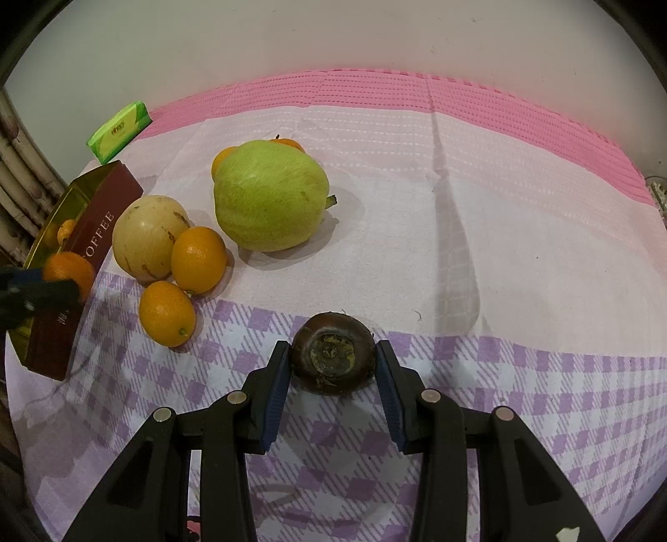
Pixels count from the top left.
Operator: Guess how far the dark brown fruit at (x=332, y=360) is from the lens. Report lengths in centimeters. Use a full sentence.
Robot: Looking through the camera, the dark brown fruit at (x=332, y=360) is about 10.4 cm away.
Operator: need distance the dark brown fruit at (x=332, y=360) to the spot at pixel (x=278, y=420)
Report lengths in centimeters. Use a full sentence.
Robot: Taking depth into account, the dark brown fruit at (x=332, y=360) and the spot at pixel (x=278, y=420) are 3.4 cm apart.
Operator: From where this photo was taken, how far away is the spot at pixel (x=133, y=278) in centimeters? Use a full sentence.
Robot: The z-distance from the camera to the spot at pixel (x=133, y=278) is 16.0 cm.
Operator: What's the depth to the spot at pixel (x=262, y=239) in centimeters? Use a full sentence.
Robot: From where the picture was taken, the spot at pixel (x=262, y=239) is about 12.6 cm away.
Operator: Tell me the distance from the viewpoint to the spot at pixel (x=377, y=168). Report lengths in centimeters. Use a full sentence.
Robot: The z-distance from the camera to the spot at pixel (x=377, y=168) is 18.2 cm.
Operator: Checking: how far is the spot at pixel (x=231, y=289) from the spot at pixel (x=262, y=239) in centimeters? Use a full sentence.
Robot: The distance separating the spot at pixel (x=231, y=289) and the spot at pixel (x=262, y=239) is roughly 4.1 cm.
